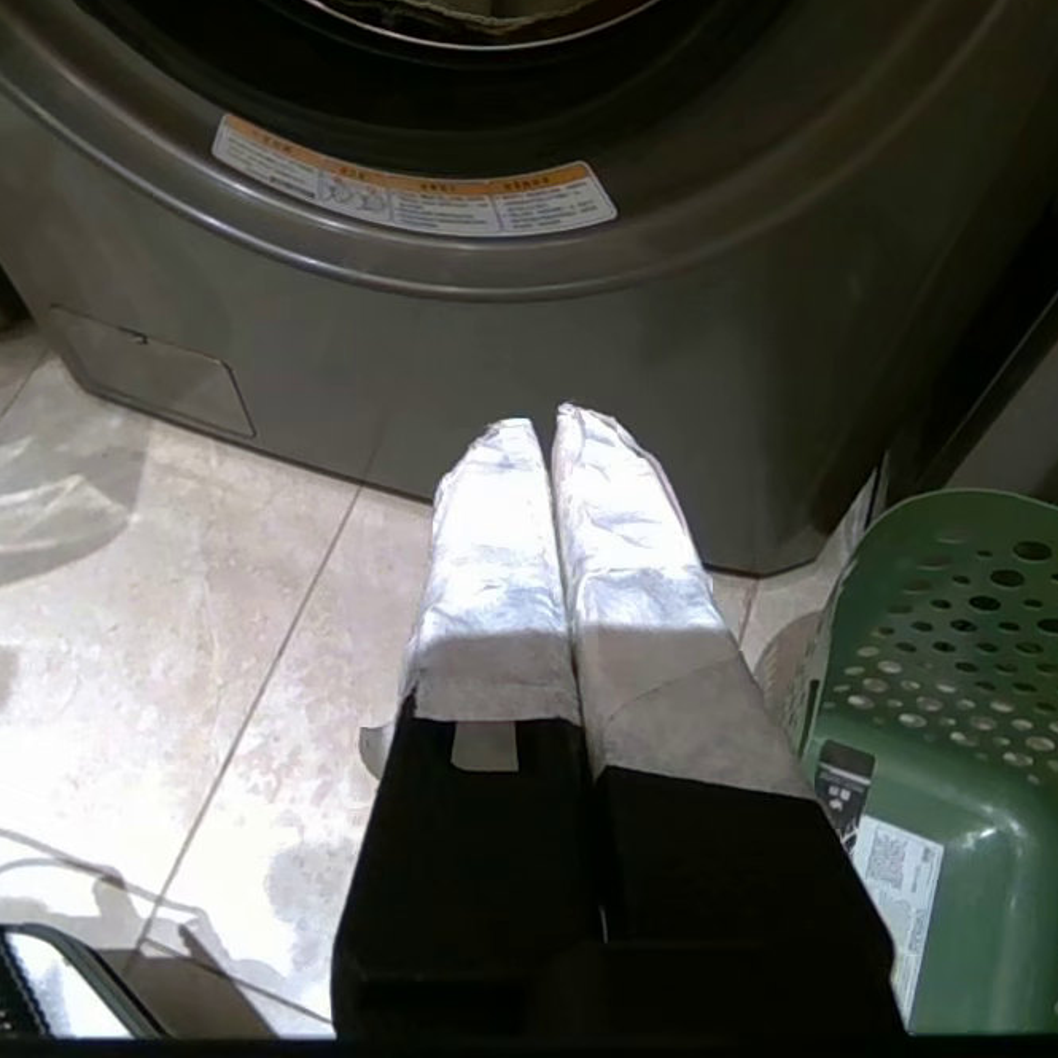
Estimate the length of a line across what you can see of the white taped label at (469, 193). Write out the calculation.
Physical size ≈ 24.2 cm
Opposite edges: (218, 159), (616, 213)
Size in the image = √((616 − 218)² + (213 − 159)²) = 402 px
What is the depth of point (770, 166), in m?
0.487
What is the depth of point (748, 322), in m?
0.552
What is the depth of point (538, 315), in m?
0.601
